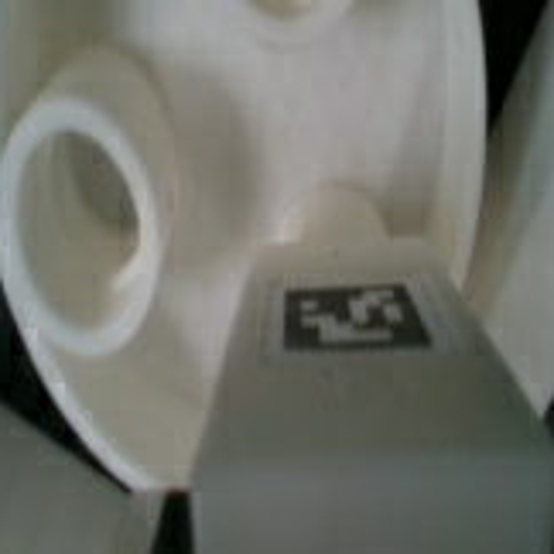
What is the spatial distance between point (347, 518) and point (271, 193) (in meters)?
0.077

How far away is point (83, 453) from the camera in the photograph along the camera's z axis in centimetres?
16.6

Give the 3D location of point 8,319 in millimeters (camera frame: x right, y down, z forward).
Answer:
(-75, 7, 158)

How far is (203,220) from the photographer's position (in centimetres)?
13.9

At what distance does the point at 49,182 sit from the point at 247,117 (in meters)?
0.047

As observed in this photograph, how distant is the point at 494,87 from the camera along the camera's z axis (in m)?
0.130

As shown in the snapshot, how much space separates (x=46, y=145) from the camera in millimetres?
128

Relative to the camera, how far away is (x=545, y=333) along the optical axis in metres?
0.113

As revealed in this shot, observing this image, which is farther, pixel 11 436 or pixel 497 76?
pixel 11 436

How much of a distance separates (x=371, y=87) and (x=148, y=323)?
68 mm

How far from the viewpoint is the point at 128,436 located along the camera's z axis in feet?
0.480

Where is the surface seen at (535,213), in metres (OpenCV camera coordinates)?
(0.053, -0.007, 0.107)

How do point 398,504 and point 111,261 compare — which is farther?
point 111,261

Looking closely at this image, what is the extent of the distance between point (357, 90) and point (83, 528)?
0.330ft

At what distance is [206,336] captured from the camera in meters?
0.147

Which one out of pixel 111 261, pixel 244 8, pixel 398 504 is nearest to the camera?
pixel 398 504

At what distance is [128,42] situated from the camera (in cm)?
12.9

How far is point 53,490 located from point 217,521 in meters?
0.108

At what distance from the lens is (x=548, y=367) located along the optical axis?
0.378ft

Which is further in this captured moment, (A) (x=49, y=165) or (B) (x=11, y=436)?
(B) (x=11, y=436)

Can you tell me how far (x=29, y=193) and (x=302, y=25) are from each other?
65mm

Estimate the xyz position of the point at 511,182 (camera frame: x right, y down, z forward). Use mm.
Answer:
(53, -12, 118)

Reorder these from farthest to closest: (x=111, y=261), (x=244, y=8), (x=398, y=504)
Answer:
1. (x=111, y=261)
2. (x=244, y=8)
3. (x=398, y=504)
